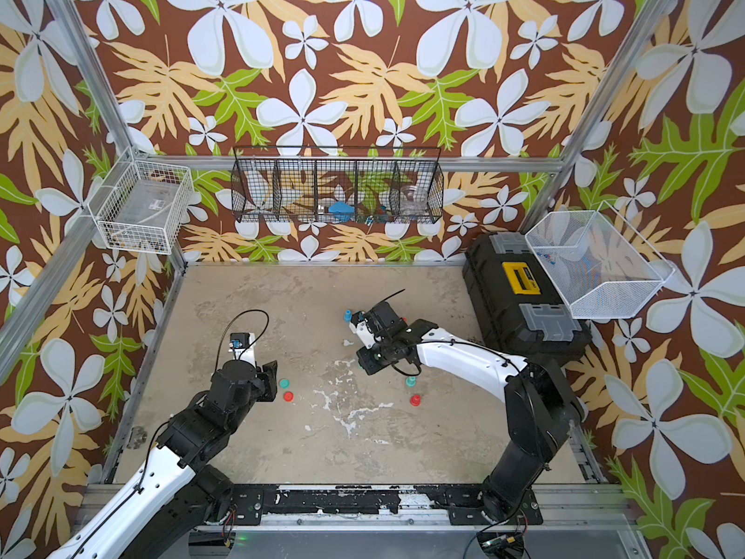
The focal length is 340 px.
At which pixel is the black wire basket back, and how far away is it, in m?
(343, 185), 1.005 m
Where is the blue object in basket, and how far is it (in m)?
(342, 210), 0.965 m
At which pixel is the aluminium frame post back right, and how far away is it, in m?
(584, 140), 0.884 m
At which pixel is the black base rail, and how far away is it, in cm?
(247, 505), 75.8 cm
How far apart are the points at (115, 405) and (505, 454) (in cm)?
91.2
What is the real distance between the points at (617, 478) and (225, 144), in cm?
127.2
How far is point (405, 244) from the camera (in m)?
1.211
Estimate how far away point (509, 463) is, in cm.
58.2
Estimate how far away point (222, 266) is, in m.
1.273
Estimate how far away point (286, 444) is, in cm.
84.7
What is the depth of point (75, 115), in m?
0.749
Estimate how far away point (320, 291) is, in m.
1.156
